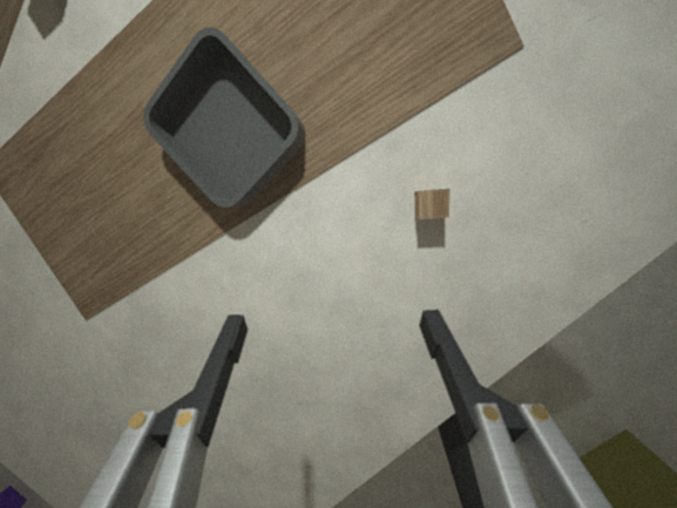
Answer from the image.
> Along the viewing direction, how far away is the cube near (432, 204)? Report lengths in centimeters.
The distance between the lens and the cube near (432, 204) is 21.7 cm.
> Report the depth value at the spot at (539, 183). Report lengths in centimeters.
The spot at (539, 183) lies at roughly 22.7 cm from the camera.
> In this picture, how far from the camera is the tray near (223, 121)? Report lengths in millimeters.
Along the camera's viewing axis, the tray near (223, 121) is 240 mm out.
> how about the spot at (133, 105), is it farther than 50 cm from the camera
no
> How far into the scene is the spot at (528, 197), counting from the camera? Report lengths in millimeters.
The spot at (528, 197) sits 230 mm from the camera.
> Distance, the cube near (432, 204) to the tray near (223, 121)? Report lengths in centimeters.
The cube near (432, 204) and the tray near (223, 121) are 20.4 cm apart.
